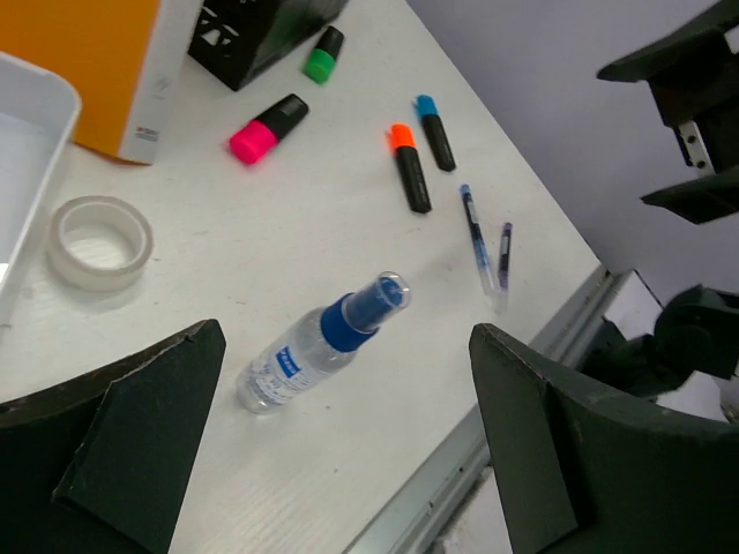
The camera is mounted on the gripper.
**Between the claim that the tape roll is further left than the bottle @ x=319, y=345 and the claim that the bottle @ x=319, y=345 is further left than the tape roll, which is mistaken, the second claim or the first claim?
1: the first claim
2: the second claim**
2: the second claim

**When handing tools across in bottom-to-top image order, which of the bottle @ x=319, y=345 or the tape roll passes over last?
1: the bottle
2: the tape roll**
2: the tape roll

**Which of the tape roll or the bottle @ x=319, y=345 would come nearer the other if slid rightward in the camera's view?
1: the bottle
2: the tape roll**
2: the tape roll

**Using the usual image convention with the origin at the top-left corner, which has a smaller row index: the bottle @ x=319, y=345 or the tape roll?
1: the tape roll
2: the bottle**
1: the tape roll

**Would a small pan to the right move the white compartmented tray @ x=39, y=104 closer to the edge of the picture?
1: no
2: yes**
2: yes

